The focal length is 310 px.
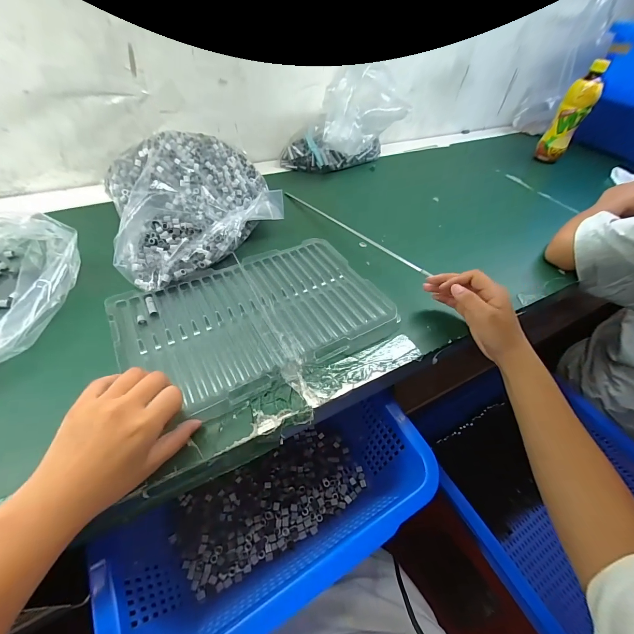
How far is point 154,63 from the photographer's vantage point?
50.9cm

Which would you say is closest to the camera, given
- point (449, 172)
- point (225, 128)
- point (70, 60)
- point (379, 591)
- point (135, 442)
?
point (135, 442)

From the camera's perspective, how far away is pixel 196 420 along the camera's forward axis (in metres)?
0.28

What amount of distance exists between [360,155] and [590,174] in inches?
23.10

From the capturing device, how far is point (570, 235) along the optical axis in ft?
1.52

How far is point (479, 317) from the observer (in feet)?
1.10

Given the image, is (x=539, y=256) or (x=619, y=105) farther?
(x=619, y=105)

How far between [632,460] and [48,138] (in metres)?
1.14

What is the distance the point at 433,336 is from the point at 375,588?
1.130 ft

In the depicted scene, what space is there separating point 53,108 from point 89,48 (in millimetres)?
110

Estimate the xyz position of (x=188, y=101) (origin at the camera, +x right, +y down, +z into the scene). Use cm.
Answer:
(-23.4, -39.3, 56.1)

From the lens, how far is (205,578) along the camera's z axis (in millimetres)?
363

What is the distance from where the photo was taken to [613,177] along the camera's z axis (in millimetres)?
731

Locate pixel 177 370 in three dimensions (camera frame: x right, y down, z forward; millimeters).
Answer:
(-147, 56, 325)

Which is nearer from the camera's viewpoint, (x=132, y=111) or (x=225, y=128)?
(x=132, y=111)

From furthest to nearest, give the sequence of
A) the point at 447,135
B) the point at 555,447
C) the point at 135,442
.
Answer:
1. the point at 447,135
2. the point at 555,447
3. the point at 135,442

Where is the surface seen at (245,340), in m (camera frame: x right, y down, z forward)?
(-0.083, 0.027, 0.358)

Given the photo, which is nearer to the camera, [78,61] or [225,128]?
[78,61]

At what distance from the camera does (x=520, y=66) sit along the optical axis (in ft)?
2.74

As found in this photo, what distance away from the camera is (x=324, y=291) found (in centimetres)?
41.4

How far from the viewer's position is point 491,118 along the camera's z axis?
922 millimetres

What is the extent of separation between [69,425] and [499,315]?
39.7cm

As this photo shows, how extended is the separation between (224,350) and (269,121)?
0.55 metres
